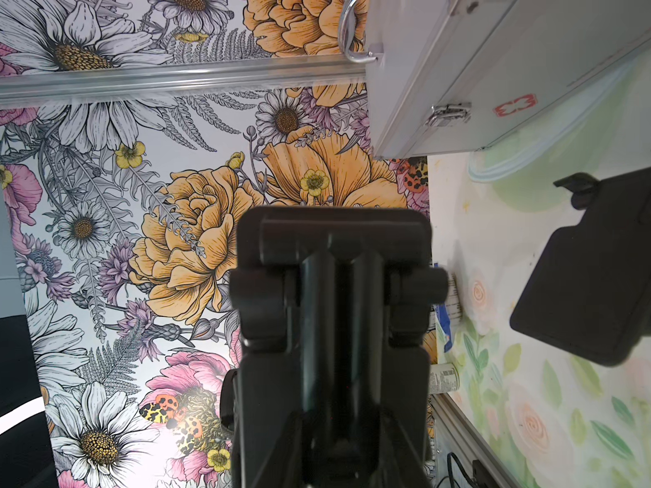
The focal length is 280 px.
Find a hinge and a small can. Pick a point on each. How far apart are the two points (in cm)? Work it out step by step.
Hinge: pixel (447, 115), depth ≈ 25.3 cm
Small can: pixel (444, 382), depth ≈ 54.0 cm
Gap across the image ≈ 36.0 cm
Depth gap = 54.0 - 25.3 = 28.7 cm
Distance = √(gap across the image² + depth gap²) = √(36.0² + 28.7²) = 46.0 cm
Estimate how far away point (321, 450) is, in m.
0.076
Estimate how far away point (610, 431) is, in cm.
24.8
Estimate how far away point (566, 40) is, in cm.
17.5
